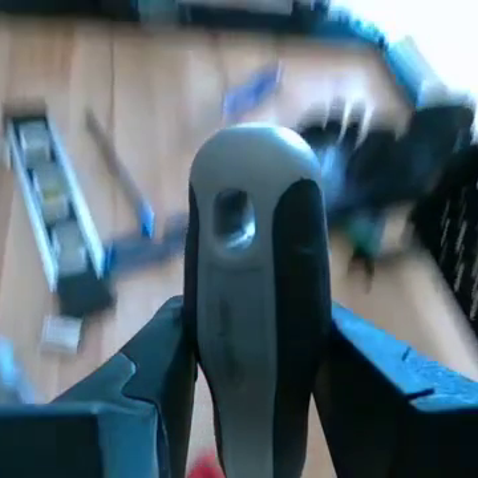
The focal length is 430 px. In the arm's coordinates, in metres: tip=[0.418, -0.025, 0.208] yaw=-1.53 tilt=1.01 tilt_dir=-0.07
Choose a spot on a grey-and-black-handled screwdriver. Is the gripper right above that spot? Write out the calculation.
Grey-and-black-handled screwdriver: pixel (259, 227)
Going straight down, the gripper lands at: (254, 313)
Offset right in the picture: about -0.008 m
Offset up in the picture: about -0.001 m
Picture right, in the arm's axes = (cos(yaw), sin(yaw)) = (cos(-1.53), sin(-1.53)) = (0.041, -0.999)
Picture up, in the arm's axes = (-sin(yaw), cos(yaw)) = (0.999, 0.041)
Move = offset right * picture right + offset up * picture up = -0.008 * (0.041, -0.999) + (-0.001) * (0.999, 0.041) = (-0.001, 0.008) m
Target = tip + move = (0.418, -0.025) + (-0.001, 0.008) = (0.417, -0.017) m
Length of the move = sqrt((-0.001)^2 + 0.008^2) = 0.008 m
Lined up (within 0.02 m)? 0.008 < 0.02, so yes
